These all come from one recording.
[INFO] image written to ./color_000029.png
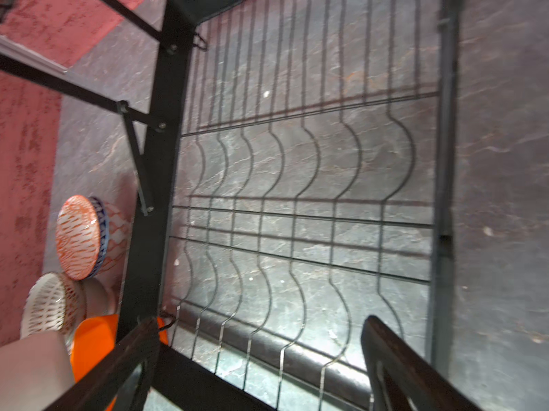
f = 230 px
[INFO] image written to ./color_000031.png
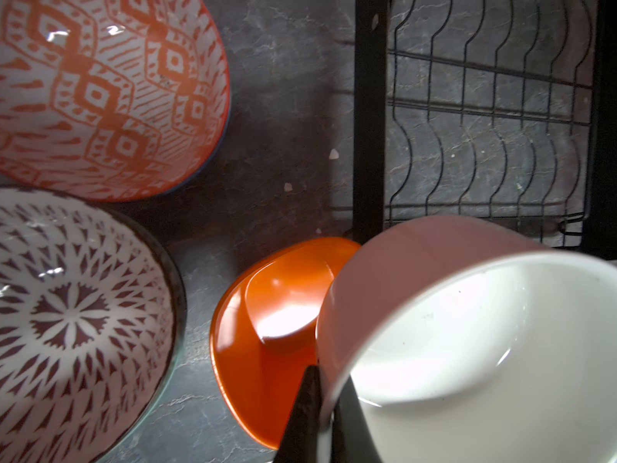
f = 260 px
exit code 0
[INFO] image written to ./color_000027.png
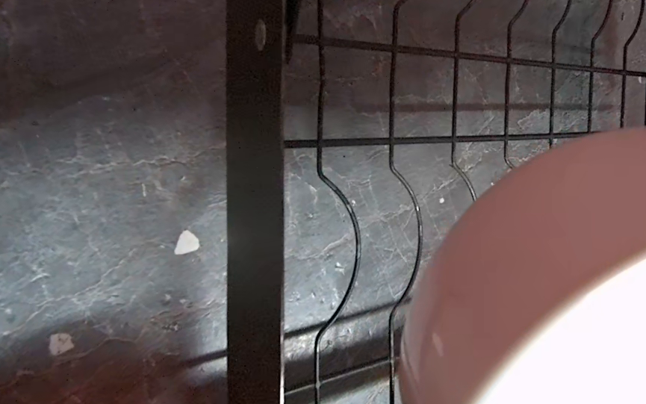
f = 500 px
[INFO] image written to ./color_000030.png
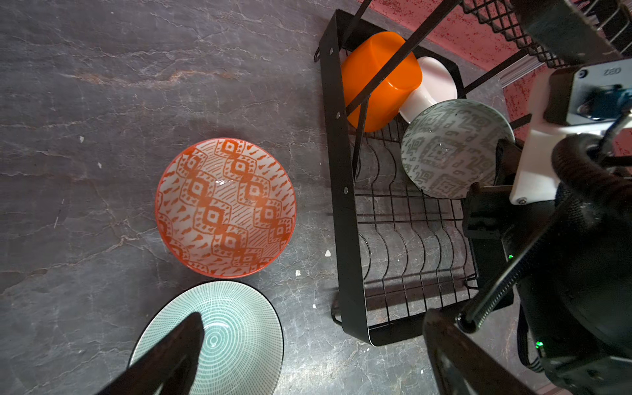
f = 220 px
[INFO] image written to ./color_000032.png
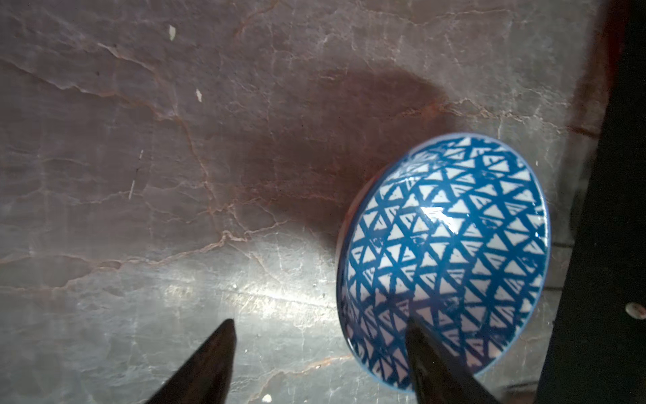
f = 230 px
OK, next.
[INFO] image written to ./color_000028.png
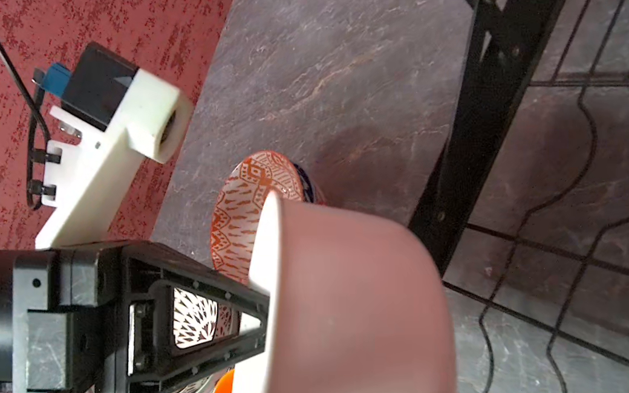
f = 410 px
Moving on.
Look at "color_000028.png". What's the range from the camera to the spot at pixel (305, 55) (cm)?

Depth: 51.0cm.

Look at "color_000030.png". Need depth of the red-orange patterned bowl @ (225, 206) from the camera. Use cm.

Depth: 23.7cm.

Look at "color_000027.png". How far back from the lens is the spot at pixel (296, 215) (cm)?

Around 22.6cm.

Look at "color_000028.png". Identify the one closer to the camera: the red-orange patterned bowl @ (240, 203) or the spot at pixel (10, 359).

The spot at pixel (10, 359).

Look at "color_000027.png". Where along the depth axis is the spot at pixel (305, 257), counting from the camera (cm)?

Depth: 23.1cm.

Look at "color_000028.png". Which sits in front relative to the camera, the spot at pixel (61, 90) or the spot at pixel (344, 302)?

The spot at pixel (344, 302), it seems.

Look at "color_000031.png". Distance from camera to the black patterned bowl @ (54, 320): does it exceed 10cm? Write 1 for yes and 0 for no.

1

